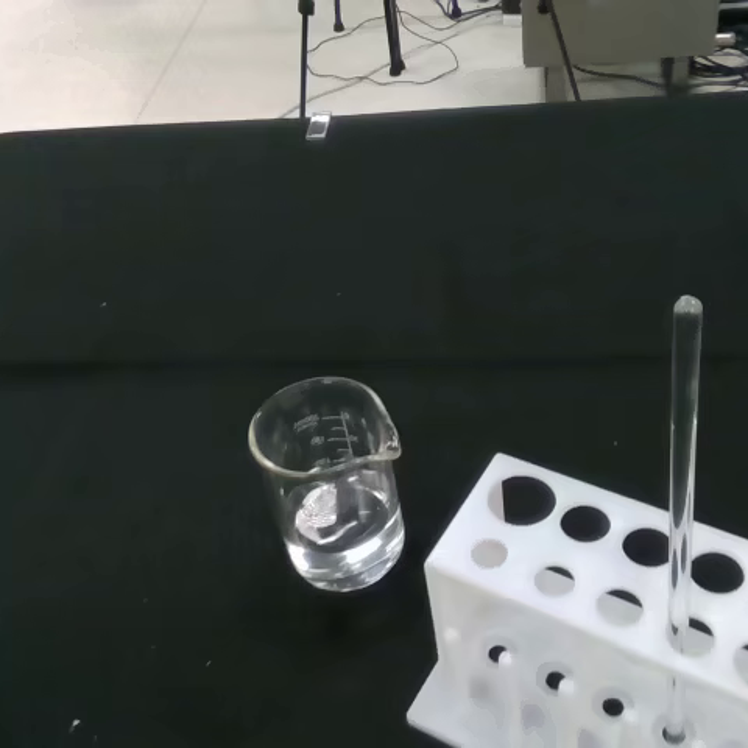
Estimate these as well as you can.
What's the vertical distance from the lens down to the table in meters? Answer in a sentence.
The camera is 0.426 m above the table.
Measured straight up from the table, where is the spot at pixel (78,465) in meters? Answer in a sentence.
Relative to the table, the height of the spot at pixel (78,465) is 0.000 m.
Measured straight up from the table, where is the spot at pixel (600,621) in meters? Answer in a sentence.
Relative to the table, the height of the spot at pixel (600,621) is 0.089 m.
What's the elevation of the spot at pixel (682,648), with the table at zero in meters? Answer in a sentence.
The spot at pixel (682,648) is 0.089 m above the table.
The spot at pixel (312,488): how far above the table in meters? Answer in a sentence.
The spot at pixel (312,488) is 0.079 m above the table.
